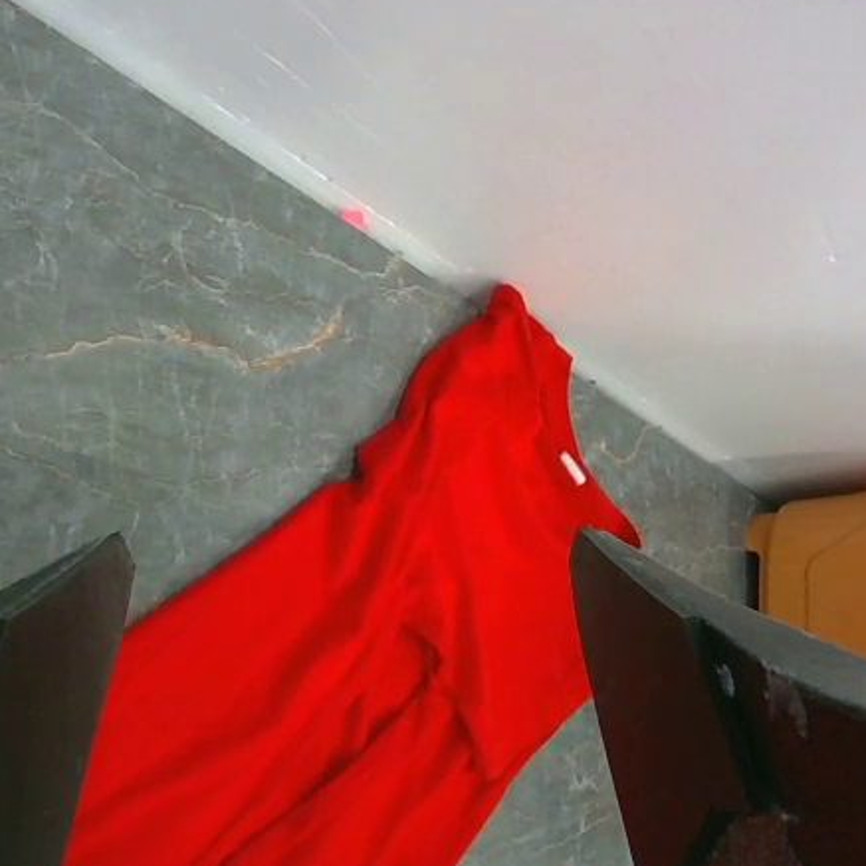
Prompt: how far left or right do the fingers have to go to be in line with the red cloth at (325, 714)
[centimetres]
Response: Probably 1.4 cm left.

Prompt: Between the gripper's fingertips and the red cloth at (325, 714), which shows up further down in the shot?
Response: The red cloth at (325, 714) is further down in the shot.

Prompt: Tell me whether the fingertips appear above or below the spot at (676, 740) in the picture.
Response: The fingertips appear above the spot at (676, 740) in the picture.

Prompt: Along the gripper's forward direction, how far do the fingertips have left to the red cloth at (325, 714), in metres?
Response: Estimated 0.074 m.

